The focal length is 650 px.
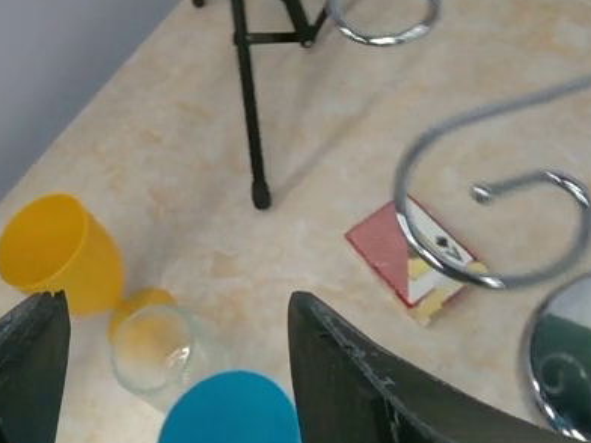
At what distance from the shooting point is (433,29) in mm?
690

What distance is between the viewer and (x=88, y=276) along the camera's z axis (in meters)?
0.469

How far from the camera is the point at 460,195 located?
578 mm

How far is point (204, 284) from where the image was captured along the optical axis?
606mm

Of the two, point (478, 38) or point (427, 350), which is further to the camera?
point (478, 38)

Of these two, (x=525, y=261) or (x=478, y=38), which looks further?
(x=478, y=38)

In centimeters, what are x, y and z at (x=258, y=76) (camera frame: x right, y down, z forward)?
(-4.3, -16.3, 73.2)

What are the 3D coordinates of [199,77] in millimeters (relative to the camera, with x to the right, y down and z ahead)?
(-115, -170, 762)

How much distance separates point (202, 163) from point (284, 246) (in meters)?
0.149

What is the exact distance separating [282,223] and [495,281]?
193mm

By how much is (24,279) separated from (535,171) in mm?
418

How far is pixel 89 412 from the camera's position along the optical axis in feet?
1.865

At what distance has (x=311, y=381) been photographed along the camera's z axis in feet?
0.405

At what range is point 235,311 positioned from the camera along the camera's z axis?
0.581m

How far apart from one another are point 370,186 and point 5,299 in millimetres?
403

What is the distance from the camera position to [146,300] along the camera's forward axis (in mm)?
612

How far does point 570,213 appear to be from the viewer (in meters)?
0.543

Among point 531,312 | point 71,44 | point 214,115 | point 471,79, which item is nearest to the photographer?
point 531,312

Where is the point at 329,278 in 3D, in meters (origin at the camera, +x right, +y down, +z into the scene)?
(0.027, 0.048, 0.571)

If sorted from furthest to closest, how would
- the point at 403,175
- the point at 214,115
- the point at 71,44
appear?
the point at 71,44 → the point at 214,115 → the point at 403,175

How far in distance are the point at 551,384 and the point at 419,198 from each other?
0.191 meters

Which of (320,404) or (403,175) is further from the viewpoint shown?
(403,175)

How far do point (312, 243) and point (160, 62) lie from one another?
35.1 centimetres
